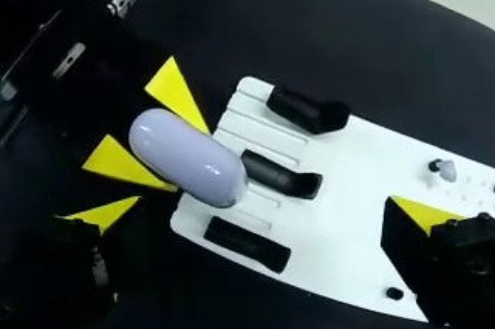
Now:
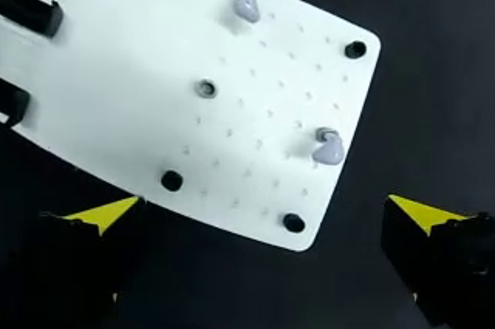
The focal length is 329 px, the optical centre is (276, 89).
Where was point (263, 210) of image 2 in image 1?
hidden
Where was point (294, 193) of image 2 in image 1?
hidden
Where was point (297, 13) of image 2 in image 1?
[466, 168]
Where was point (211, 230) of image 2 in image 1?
[412, 325]
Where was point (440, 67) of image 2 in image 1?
out of view
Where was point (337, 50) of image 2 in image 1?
[490, 189]
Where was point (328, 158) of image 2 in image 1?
out of view
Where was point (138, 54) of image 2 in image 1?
[367, 208]
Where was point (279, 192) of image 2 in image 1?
hidden
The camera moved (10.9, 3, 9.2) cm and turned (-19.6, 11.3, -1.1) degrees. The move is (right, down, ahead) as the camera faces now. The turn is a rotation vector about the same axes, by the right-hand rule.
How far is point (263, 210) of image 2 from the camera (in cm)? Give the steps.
Same point in image 1: hidden, so can't triangulate
Estimated depth ≈ 19.9 cm
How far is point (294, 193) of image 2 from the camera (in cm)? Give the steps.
Same point in image 1: hidden, so can't triangulate
Estimated depth ≈ 20.4 cm
